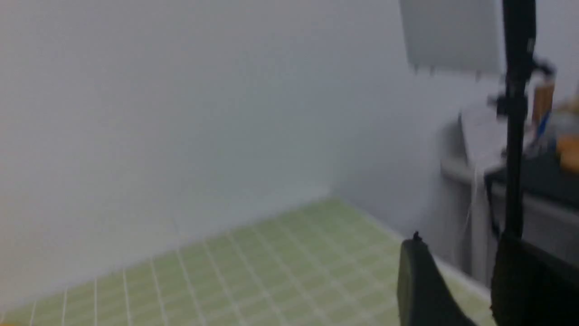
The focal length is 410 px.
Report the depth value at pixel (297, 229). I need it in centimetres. 70.7 centimetres
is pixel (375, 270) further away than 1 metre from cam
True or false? False
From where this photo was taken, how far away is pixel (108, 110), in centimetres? 62.5 centimetres
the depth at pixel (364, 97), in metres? 0.787 metres
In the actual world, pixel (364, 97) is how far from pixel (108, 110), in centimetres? 44.8 centimetres
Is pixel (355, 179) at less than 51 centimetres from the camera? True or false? False
